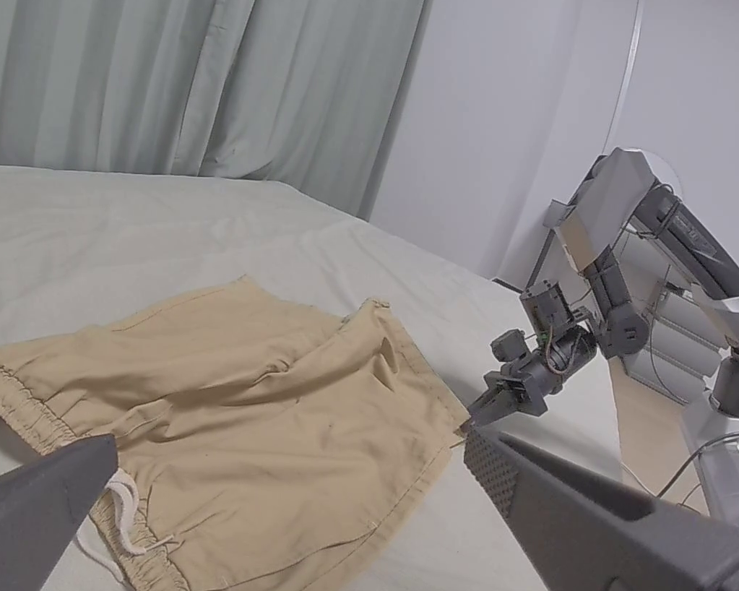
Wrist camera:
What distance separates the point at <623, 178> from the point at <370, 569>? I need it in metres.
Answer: ~0.496 metres
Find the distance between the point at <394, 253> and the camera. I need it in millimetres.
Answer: ~1175 millimetres
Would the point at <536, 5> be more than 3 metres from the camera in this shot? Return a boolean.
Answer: false
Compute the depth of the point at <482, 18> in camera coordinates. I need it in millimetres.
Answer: ~1806 millimetres
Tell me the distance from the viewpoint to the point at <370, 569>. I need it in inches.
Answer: ~10.4 inches
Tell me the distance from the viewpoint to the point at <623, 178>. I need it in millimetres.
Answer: ~424 millimetres
